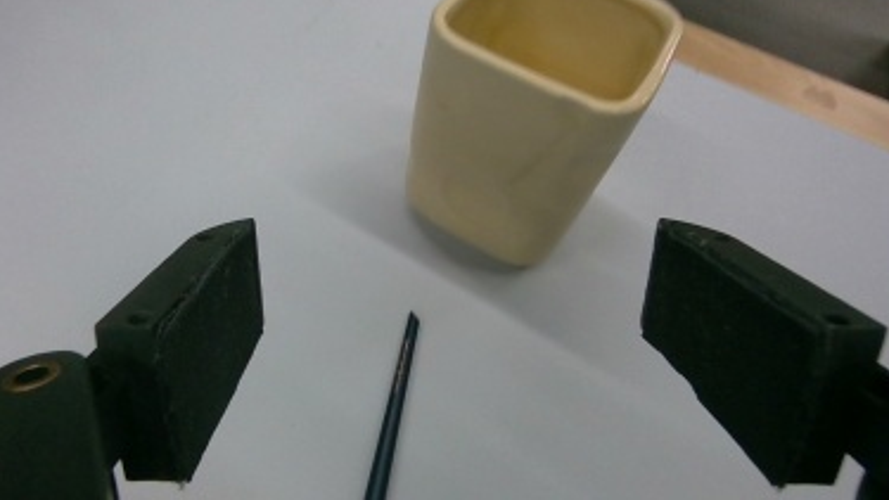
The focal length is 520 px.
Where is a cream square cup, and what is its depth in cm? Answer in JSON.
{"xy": [539, 110], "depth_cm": 17.1}
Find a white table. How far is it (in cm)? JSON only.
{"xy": [84, 110], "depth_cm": 28.5}
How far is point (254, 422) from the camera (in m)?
0.201
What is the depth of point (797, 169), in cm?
31.2
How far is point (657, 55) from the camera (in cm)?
18.5
